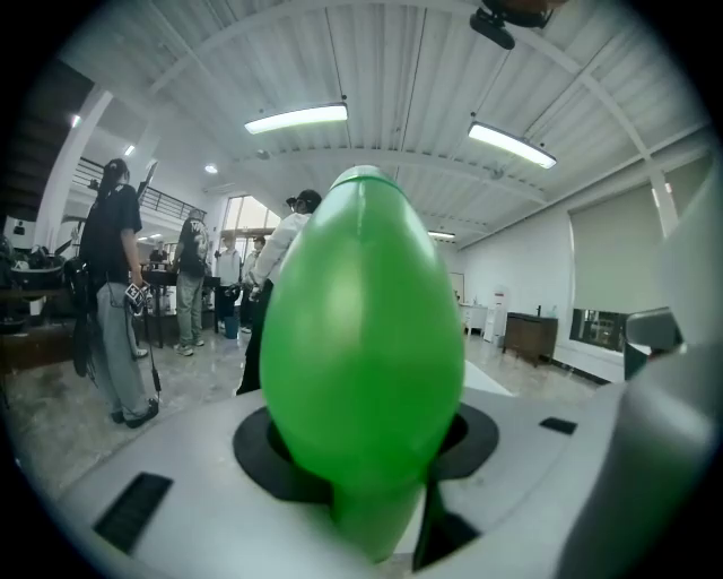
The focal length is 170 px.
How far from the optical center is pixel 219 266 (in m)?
2.422

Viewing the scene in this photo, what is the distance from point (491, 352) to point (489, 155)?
3.338 metres

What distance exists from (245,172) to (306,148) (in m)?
1.343

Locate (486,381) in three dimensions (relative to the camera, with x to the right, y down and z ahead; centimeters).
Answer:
(50.6, 38.1, 56.8)

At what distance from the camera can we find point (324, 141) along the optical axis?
201.0cm

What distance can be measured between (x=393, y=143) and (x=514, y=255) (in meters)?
3.525

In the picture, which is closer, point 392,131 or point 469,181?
point 392,131

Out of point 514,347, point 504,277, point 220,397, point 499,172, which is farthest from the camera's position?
point 504,277

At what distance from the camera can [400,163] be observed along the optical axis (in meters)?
2.120

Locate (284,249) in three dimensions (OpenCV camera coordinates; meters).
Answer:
(-0.453, -0.230, 0.903)

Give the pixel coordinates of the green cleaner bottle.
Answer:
(363,363)

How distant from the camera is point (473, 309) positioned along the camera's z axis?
410.3cm

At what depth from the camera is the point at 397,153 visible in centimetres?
209.5

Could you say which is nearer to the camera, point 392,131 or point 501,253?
point 392,131

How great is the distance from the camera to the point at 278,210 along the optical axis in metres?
4.110

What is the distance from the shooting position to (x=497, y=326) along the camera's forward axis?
3.320 metres

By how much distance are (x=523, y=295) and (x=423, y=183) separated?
10.284 feet

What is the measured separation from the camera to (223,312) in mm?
2434
